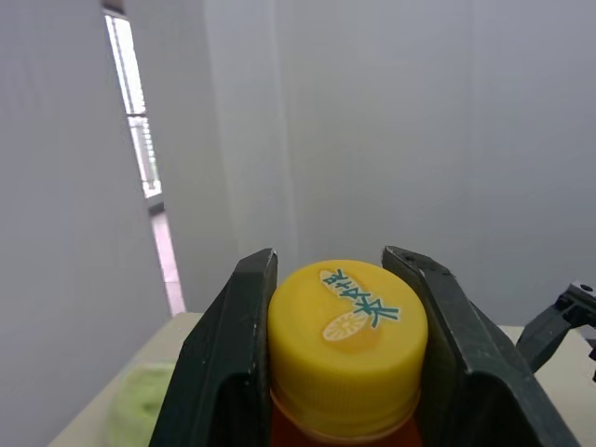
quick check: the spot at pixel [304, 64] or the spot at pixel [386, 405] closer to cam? spot at pixel [386, 405]
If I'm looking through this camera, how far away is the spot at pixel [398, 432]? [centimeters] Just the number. 6.8
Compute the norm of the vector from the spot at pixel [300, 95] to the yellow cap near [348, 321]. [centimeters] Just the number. 84.0
